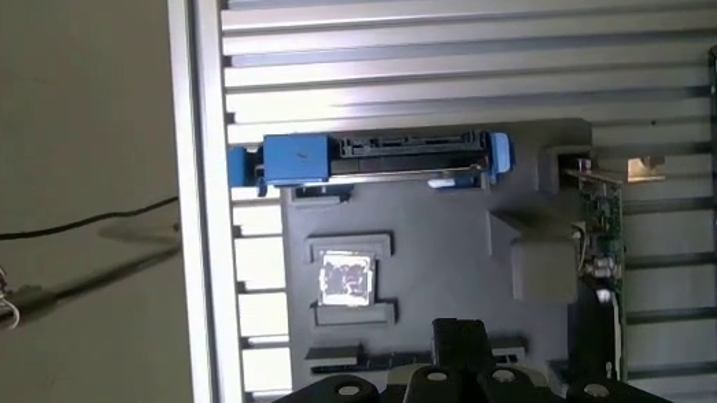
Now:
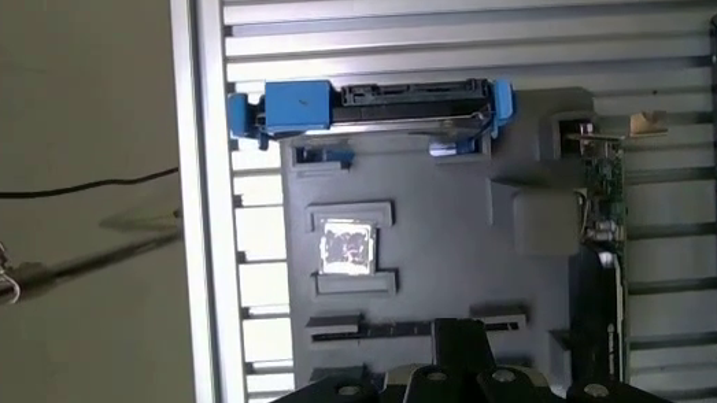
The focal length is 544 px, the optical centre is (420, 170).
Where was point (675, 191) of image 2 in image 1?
[673, 221]
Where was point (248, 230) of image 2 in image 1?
[248, 260]
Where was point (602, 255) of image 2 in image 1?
[600, 292]
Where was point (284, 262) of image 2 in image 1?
[283, 292]
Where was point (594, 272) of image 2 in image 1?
[592, 307]
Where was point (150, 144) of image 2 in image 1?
[150, 153]
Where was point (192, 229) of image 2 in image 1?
[192, 263]
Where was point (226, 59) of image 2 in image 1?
[226, 90]
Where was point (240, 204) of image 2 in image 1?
[240, 234]
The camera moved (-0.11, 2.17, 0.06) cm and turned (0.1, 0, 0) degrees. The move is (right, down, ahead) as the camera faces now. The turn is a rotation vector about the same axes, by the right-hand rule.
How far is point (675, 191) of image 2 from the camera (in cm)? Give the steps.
Same point in image 1: (673, 221)
Lens distortion: small
Corrected for the turn = (673, 221) rotated by (-0.1, 0, 0) degrees = (673, 222)
Parallax in y = 222 − 191 = 31 px
Pixels from centre = 222 − 170 = 52 px
Depth = (focal length × move down − pixels from centre × move ahead) ÷ parallax = (544 × 2.17 − 52 × 0.06) ÷ 31 = (1180.48 − 3.12) ÷ 31 = 1177.36 ÷ 31 = 38.0 cm
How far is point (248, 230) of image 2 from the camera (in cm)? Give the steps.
Same point in image 1: (248, 260)
Lens distortion: small
Corrected for the turn = (248, 260) rotated by (-0.1, 0, 0) degrees = (248, 261)
Parallax in y = 261 − 230 = 31 px
Pixels from centre = 261 − 170 = 91 px
Depth = (focal length × move down − pixels from centre × move ahead) ÷ parallax = (544 × 2.17 − 91 × 0.06) ÷ 31 = (1180.48 − 5.46) ÷ 31 = 1175.02 ÷ 31 = 37.9 cm
